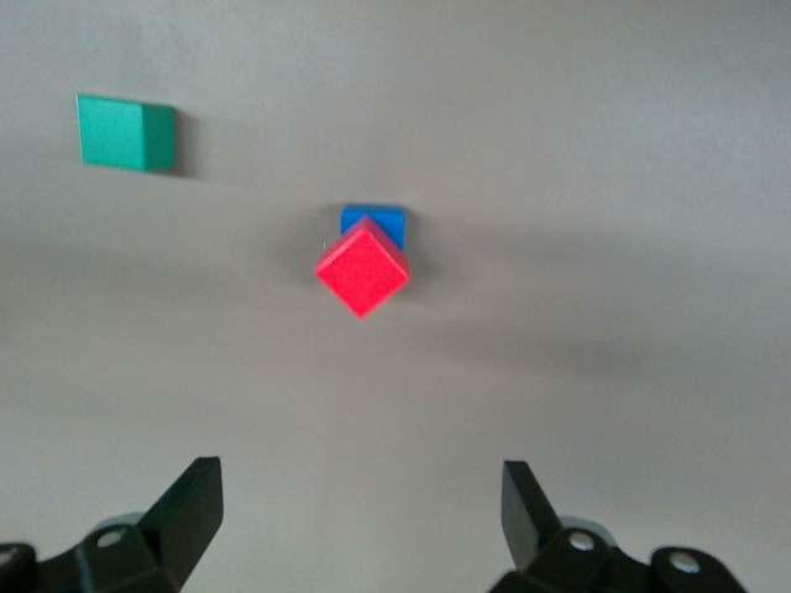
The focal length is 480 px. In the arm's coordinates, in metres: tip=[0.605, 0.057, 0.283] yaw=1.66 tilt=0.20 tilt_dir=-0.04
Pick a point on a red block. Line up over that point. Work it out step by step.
Red block: at (363, 266)
Where the gripper would land: (387, 298)
Gap right in the picture ≈ -0.016 m
Gap up in the picture ≈ 0.025 m
Picture right, in the arm's axes = (cos(yaw), sin(yaw)) = (cos(1.66), sin(1.66)) = (-0.089, 0.996)
Picture up, in the arm's axes = (-sin(yaw), cos(yaw)) = (-0.996, -0.089)
Move = gap right · picture right + gap up · picture up = -0.016 · (-0.089, 0.996) + 0.025 · (-0.996, -0.089) = (-0.023, -0.018) m
Goal = tip + move = (0.605, 0.057) + (-0.023, -0.018) = (0.582, 0.039) m
Distance to move = √((-0.023)² + (-0.018)²) = 0.029 m
Already lined up (within 0.02 m)? 0.029 ≥ 0.02, so no
